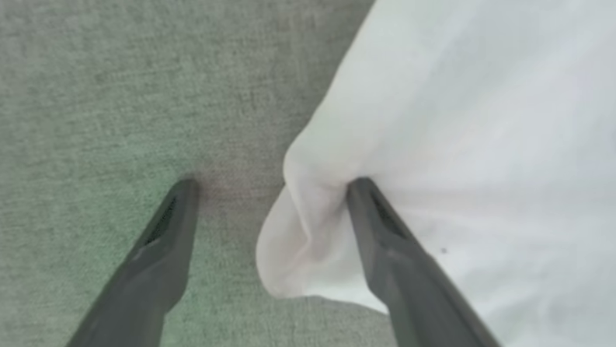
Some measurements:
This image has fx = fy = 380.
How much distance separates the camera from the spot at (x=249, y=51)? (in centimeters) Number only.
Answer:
8.5
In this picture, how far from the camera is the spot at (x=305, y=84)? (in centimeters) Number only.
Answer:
8.9
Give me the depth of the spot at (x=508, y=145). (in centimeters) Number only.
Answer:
9.8
